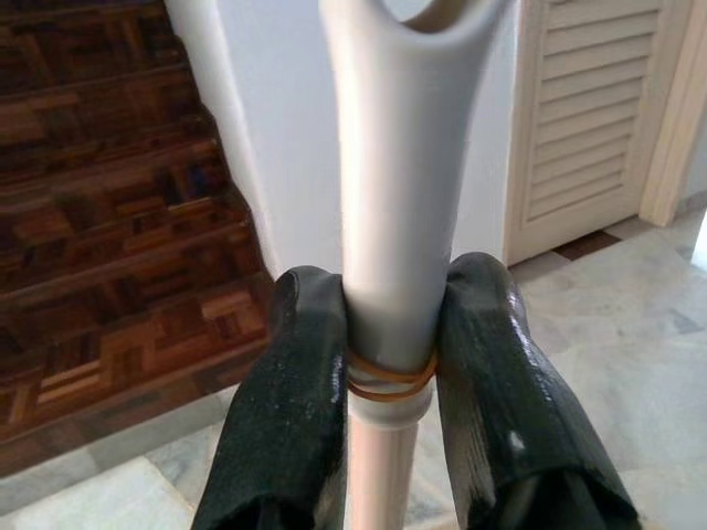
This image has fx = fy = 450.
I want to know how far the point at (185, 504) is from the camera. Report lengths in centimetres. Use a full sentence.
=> The point at (185, 504) has a depth from the camera of 84.6 cm.
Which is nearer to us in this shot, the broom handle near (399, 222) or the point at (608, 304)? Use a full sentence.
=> The nearer to the camera, of the broom handle near (399, 222) and the point at (608, 304), is the broom handle near (399, 222).
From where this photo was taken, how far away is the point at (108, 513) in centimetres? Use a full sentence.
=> Along the camera's viewing axis, the point at (108, 513) is 85.2 cm out.
